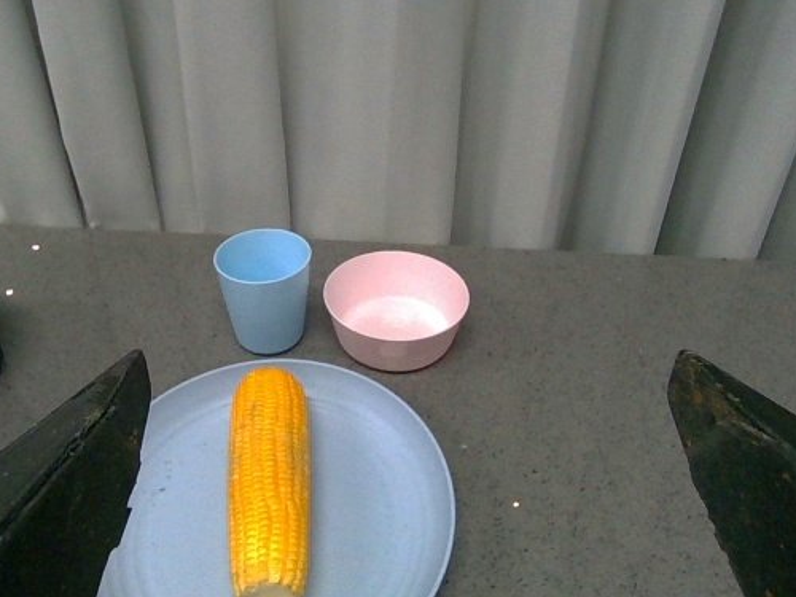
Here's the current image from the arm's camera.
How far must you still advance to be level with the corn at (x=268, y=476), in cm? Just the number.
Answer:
16.9
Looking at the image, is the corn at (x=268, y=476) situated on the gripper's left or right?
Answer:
left
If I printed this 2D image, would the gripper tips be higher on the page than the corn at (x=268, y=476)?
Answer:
yes
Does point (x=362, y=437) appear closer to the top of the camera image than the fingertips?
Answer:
no
